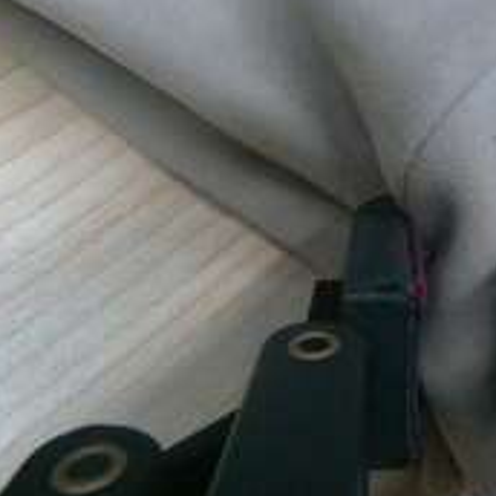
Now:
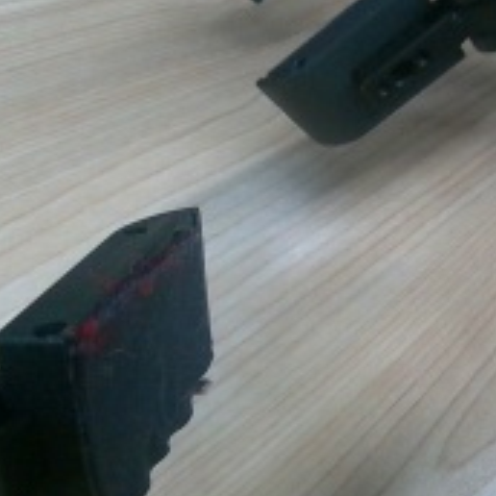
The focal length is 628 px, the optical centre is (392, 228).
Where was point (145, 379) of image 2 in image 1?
on the gripper
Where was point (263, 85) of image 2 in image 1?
moved
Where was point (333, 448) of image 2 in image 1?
out of view
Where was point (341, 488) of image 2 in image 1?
out of view
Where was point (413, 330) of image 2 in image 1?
hidden
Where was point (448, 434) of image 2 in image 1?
out of view
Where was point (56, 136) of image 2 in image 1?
out of view
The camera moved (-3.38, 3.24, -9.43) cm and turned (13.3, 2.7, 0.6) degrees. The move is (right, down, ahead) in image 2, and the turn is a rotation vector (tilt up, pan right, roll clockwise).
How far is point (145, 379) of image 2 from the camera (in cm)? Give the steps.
In image 1: it moves with the camera, so can't triangulate
Depth by eye ≈ 7.3 cm
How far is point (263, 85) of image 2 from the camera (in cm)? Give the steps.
In image 1: it moved, so can't triangulate
Depth by eye ≈ 13.3 cm
